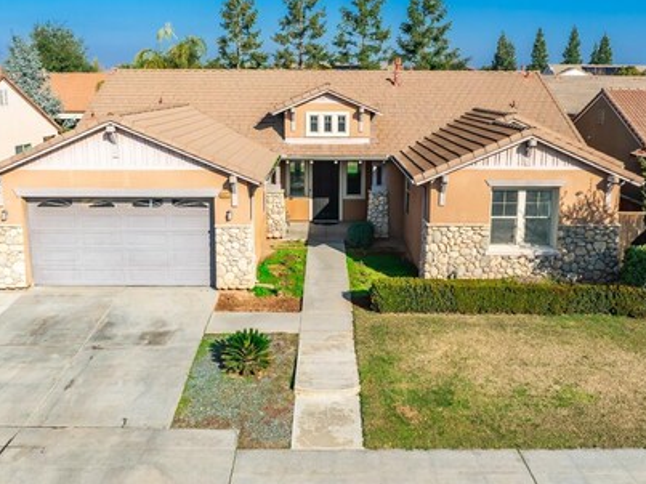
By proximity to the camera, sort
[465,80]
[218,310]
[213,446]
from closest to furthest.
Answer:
[213,446]
[218,310]
[465,80]

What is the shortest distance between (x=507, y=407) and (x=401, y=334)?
3.51 m

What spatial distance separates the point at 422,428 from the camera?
10.7 metres

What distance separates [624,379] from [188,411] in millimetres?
7657

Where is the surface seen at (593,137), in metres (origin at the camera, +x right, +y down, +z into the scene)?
(12.06, -4.68, 30.85)

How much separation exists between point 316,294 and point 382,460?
7.45 meters

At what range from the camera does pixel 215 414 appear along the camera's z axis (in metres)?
11.2

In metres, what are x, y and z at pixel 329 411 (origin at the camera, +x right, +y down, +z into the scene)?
(0.10, 2.72, 11.23)

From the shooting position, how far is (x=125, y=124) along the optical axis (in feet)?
53.2

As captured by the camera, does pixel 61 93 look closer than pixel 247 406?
No

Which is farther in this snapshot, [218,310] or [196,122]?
[196,122]

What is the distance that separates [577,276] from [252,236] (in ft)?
27.2

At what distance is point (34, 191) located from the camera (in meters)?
16.7

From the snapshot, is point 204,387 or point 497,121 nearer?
point 204,387

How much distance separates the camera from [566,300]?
1558 cm

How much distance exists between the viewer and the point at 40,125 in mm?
31329

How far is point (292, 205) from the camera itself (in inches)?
969

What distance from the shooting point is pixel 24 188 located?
16.7 metres

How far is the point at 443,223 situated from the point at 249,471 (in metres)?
9.49

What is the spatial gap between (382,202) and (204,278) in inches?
311

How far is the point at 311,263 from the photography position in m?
19.6

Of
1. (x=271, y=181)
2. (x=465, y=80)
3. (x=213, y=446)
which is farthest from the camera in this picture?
(x=465, y=80)

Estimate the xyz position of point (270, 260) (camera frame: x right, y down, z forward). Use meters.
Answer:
(-1.51, 0.52, 19.89)
